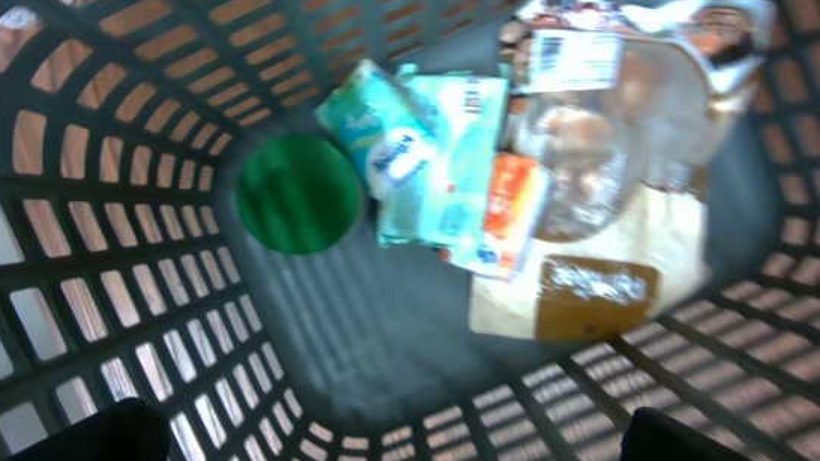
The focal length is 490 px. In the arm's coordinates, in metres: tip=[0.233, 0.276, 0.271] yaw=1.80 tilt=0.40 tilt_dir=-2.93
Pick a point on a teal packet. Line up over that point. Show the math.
Teal packet: pixel (436, 207)
Spot straight below the gripper: (385, 284)
Gap right in the picture: about 0.031 m
Gap up in the picture: about 0.052 m
Picture right, in the arm's axes = (cos(yaw), sin(yaw)) = (cos(1.80), sin(1.80)) = (-0.227, 0.974)
Picture up, in the arm's axes = (-sin(yaw), cos(yaw)) = (-0.974, -0.227)
Move = gap right * picture right + gap up * picture up = 0.031 * (-0.227, 0.974) + 0.052 * (-0.974, -0.227) = (-0.058, 0.018) m
Goal = tip + move = (0.233, 0.276) + (-0.058, 0.018) = (0.175, 0.294) m
Distance to move = sqrt((-0.058)^2 + 0.018^2) = 0.061 m
Lined up before the move (within 0.02 m)? 0.061 >= 0.02, so no
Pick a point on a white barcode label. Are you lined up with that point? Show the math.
White barcode label: pixel (575, 57)
Spot straight below the gripper: (385, 284)
Gap right in the picture: about 0.116 m
Gap up in the picture: about 0.146 m
Picture right, in the arm's axes = (cos(yaw), sin(yaw)) = (cos(1.80), sin(1.80)) = (-0.227, 0.974)
Picture up, in the arm's axes = (-sin(yaw), cos(yaw)) = (-0.974, -0.227)
Move = gap right * picture right + gap up * picture up = 0.116 * (-0.227, 0.974) + 0.146 * (-0.974, -0.227) = (-0.169, 0.080) m
Goal = tip + move = (0.233, 0.276) + (-0.169, 0.080) = (0.064, 0.356) m
Distance to move = sqrt((-0.169)^2 + 0.080^2) = 0.187 m
Lined up (within 0.02 m)? 0.187 >= 0.02, so no
